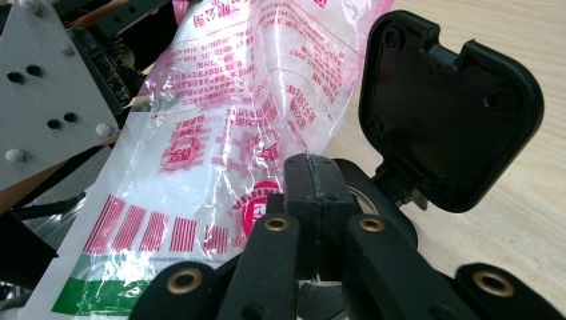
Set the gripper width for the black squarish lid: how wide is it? approx. 2.9 inches
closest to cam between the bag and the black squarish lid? the black squarish lid
